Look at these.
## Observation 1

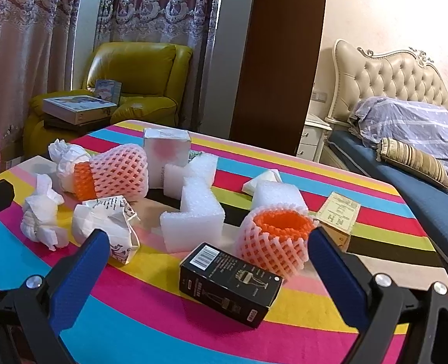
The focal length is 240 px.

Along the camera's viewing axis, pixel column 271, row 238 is 8.3 inches out.
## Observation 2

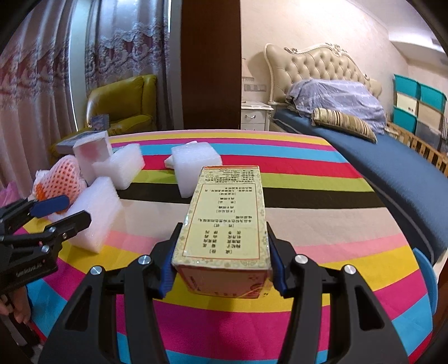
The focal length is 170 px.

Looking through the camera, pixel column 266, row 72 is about 62.7 inches away.
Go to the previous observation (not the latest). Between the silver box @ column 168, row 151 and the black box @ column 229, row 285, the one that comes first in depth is the black box.
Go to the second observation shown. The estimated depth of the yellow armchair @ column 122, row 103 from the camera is 50.1 inches.
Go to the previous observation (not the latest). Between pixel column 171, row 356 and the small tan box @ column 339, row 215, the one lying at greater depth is the small tan box @ column 339, row 215.
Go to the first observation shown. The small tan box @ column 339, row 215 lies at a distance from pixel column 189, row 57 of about 66.2 inches.
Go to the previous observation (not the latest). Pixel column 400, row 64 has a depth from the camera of 61.0 inches.
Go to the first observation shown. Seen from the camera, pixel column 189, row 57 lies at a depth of 62.9 inches.
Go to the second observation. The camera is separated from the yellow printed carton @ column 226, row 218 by 4.0 inches.
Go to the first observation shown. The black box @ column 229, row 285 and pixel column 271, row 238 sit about 2.2 inches from each other.
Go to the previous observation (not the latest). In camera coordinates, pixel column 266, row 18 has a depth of 27.0 inches.
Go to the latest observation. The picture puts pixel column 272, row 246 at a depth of 3.5 inches.
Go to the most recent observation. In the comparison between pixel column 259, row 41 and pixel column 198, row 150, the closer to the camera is pixel column 198, row 150.
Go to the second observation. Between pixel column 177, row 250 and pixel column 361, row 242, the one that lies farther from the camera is pixel column 361, row 242.
